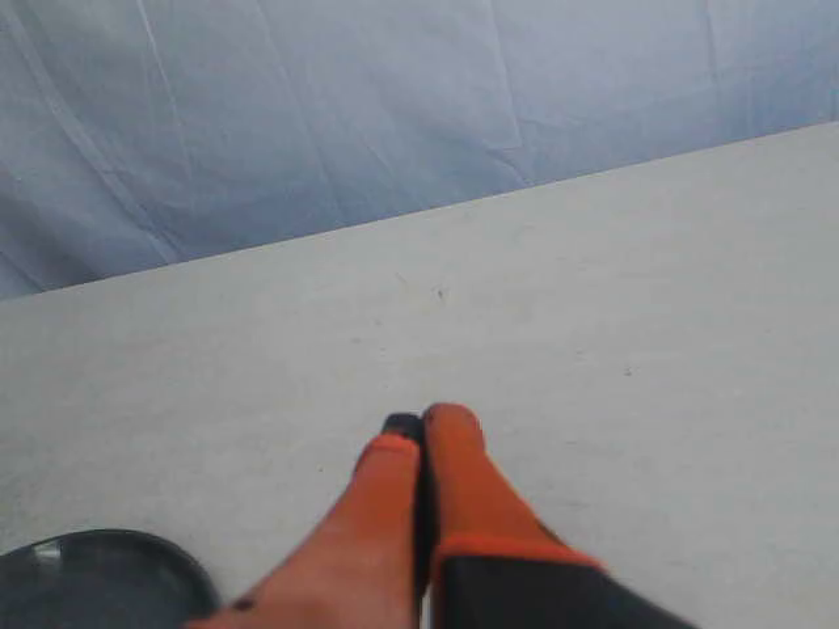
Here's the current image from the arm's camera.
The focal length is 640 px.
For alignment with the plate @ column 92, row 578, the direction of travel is left.
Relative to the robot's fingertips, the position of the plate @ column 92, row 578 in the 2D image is lower.
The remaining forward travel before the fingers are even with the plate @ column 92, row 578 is 0.188 m.
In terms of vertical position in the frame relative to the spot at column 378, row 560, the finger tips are further up.
